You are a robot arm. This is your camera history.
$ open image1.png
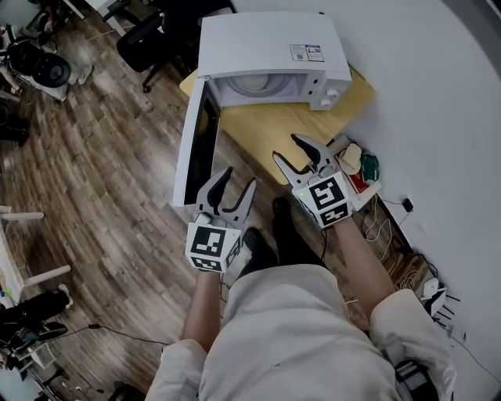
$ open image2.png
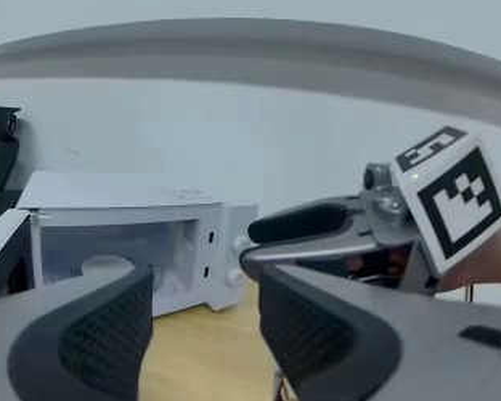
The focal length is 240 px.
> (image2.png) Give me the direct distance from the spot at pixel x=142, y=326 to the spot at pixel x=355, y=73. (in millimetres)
872mm
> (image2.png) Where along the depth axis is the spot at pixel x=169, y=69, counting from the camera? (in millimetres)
779mm
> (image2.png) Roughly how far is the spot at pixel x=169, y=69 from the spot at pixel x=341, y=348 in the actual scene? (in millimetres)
945mm
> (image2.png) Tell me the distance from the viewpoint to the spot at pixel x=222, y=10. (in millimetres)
574mm
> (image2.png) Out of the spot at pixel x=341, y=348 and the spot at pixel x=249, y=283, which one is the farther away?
the spot at pixel x=249, y=283
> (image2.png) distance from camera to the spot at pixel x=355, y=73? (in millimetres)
711mm
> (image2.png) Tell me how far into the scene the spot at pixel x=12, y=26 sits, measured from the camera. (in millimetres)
669mm
